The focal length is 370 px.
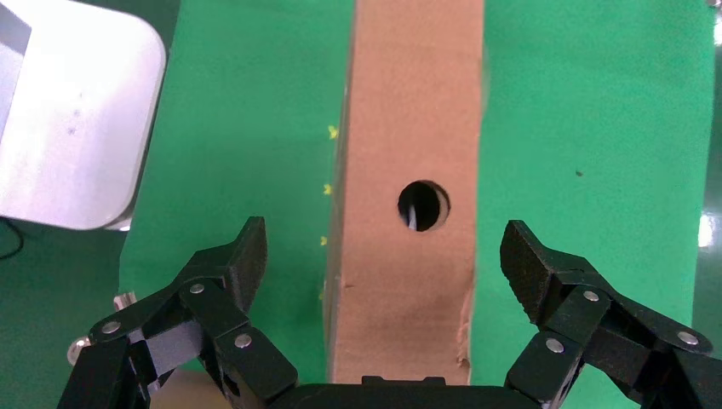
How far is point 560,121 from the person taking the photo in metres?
0.419

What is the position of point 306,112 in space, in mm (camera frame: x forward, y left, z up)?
(416, 63, 107)

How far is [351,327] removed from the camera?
0.452 ft

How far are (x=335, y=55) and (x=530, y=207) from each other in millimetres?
278

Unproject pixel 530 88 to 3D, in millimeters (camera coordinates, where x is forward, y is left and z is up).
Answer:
(423, -192, 138)

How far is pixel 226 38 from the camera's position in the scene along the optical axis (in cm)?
42.2

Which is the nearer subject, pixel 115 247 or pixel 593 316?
pixel 593 316

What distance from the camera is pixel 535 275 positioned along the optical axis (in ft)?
0.404

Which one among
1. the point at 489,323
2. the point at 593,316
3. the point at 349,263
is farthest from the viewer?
the point at 489,323

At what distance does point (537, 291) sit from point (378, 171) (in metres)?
0.069

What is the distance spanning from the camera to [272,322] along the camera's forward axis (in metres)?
0.400

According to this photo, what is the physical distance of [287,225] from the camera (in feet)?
1.336

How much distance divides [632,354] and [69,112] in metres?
0.536

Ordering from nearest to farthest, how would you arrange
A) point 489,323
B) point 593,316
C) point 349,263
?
1. point 593,316
2. point 349,263
3. point 489,323

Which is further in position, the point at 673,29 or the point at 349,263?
the point at 673,29

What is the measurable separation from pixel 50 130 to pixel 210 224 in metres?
0.213

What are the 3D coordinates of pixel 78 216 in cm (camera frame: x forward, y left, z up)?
(41.0, 31.7, -0.8)

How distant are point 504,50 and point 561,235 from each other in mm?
221

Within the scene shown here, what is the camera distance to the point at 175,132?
41.3 cm

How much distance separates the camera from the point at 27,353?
1.330 ft

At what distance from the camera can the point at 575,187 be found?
412 millimetres

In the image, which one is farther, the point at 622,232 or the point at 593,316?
the point at 622,232

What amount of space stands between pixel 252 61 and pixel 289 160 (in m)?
0.122
